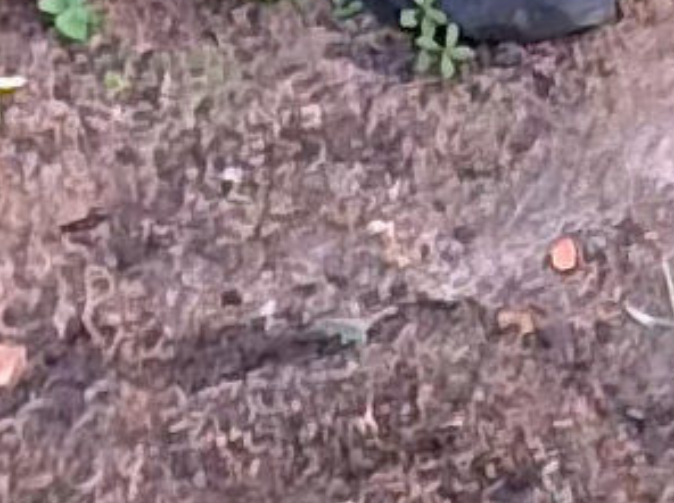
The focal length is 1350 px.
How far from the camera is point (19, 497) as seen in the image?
25.68 inches

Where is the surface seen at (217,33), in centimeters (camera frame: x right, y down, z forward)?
(-8.4, -15.4, 95.0)

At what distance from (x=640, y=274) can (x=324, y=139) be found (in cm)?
22.2

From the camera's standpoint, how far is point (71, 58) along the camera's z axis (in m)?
0.924

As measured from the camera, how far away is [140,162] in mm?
872

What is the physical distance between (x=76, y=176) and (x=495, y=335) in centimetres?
29.4

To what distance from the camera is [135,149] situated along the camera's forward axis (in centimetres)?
87.6

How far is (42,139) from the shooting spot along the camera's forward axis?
0.883m

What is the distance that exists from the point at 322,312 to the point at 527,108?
0.682 feet

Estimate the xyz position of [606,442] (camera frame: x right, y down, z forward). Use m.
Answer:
(0.137, 0.097, 0.681)

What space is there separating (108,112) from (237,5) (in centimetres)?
14.1

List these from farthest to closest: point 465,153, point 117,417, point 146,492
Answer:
point 465,153
point 117,417
point 146,492

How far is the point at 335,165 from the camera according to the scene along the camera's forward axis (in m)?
0.865

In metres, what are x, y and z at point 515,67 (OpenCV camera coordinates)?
(0.122, -0.126, 0.908)

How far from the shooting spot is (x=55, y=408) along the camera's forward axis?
27.87 inches

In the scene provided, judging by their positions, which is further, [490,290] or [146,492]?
[490,290]

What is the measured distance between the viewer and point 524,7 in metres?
0.887

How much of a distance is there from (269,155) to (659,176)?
0.250 metres

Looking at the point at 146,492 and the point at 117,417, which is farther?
the point at 117,417

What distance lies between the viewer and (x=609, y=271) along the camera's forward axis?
0.805 metres

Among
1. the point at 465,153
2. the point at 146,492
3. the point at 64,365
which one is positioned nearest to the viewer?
the point at 146,492

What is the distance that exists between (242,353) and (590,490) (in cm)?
24.5
